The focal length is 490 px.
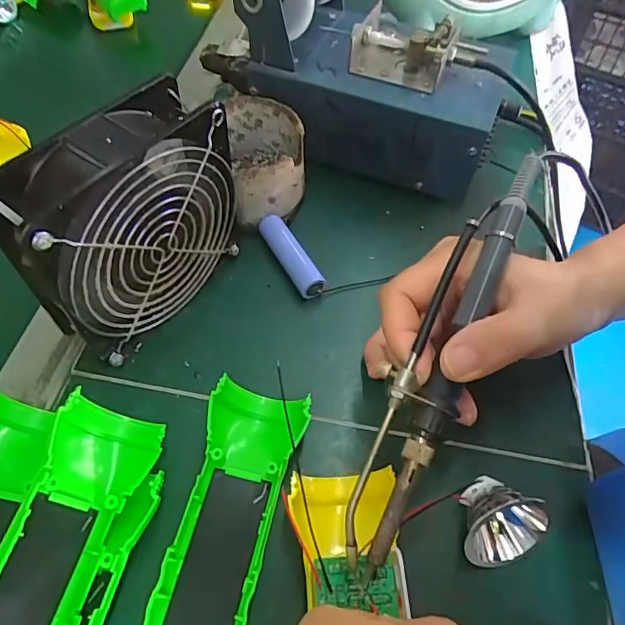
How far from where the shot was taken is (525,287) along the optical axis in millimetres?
236

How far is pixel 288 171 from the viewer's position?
0.327 m

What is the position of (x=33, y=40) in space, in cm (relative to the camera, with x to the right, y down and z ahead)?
(-31.5, -30.7, 55.4)

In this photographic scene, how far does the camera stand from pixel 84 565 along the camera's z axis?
21.8 cm

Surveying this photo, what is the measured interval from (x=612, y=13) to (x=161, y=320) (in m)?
1.222

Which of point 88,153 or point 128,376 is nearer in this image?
point 88,153

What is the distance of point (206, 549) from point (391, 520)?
198 mm

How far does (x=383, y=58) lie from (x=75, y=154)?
9.37 inches

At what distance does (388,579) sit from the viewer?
21.2 cm

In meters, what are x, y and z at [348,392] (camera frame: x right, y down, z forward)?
(0.021, 0.047, 0.291)

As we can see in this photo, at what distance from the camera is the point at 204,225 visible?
28.4cm

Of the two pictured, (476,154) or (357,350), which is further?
(476,154)

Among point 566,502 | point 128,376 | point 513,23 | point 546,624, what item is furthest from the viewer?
point 513,23

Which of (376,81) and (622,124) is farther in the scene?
(622,124)

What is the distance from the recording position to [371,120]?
0.342m

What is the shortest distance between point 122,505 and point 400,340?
0.150m

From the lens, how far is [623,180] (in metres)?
1.196

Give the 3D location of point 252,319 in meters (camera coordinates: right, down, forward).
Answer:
(-0.038, 0.004, 0.316)

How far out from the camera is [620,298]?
0.855 feet

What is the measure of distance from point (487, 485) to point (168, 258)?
205 mm

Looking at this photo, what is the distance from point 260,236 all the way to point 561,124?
1.052m

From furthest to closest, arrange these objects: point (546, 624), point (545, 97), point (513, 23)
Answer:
point (545, 97) > point (513, 23) > point (546, 624)

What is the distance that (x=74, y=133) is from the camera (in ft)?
0.728
